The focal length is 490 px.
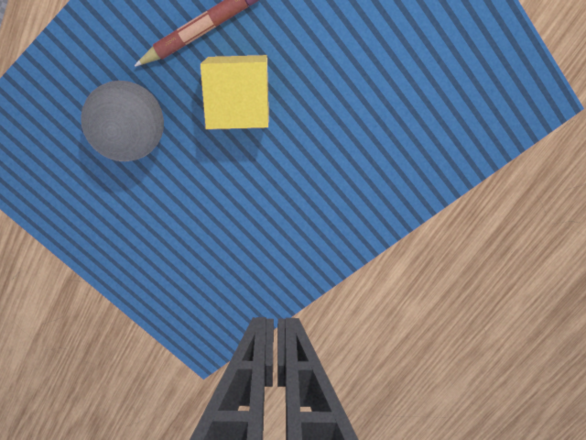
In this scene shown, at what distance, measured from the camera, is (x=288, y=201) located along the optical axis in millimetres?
409

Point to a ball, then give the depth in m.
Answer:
(122,121), 0.322 m

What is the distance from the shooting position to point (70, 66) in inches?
14.12

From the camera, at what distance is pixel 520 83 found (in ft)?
1.236

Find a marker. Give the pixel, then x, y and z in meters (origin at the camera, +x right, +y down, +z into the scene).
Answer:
(194, 29), at (-0.069, -0.132, 0.341)

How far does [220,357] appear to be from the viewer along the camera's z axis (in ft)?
1.556

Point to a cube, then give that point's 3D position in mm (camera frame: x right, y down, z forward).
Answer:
(235, 92), at (-38, -86, 329)

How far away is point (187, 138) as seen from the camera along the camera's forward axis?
384 millimetres

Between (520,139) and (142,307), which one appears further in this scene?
(142,307)

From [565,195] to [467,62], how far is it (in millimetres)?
144

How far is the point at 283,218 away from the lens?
1.364 ft

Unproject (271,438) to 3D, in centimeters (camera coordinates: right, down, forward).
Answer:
(-2.3, 23.2, 52.1)

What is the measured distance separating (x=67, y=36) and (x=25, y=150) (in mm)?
98

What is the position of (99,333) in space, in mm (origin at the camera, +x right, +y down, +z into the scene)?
(-183, 107, 459)

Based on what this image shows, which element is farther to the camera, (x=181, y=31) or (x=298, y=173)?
(x=298, y=173)

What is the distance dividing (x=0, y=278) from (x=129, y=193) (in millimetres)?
150

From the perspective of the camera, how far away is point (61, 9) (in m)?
0.343

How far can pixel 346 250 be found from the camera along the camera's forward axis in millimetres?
431

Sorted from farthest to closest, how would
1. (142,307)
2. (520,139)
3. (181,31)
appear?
(142,307) → (520,139) → (181,31)

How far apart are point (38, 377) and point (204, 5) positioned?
385mm
